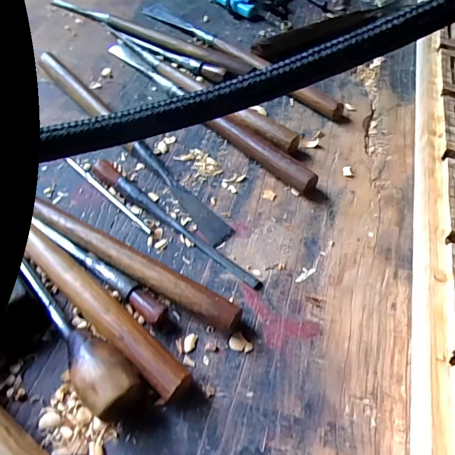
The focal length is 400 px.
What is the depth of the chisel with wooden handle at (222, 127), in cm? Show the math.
Edges: (108, 50), (315, 187)
Real size ≈ 21.7 cm
Size in pixels = √((315 - 108)² + (187 - 50)²) = 248 px
Distance from the camera = focal length × real size / size in pixels = 400 × 21.7 / 248 = 35.0 cm
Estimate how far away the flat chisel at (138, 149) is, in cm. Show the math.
Edges: (39, 55), (225, 240)
Real size ≈ 21.0 cm
Size in pixels = √((225 - 39)² + (240 - 55)²) = 262 px
Distance from the camera = focal length × real size / size in pixels = 400 × 21.0 / 262 = 32.1 cm
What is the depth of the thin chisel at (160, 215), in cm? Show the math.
Edges: (95, 163), (254, 289)
Real size ≈ 14.2 cm
Size in pixels = √((254 - 95)² + (289 - 163)²) = 203 px
Distance from the camera = focal length × real size / size in pixels = 400 × 14.2 / 203 = 28.0 cm
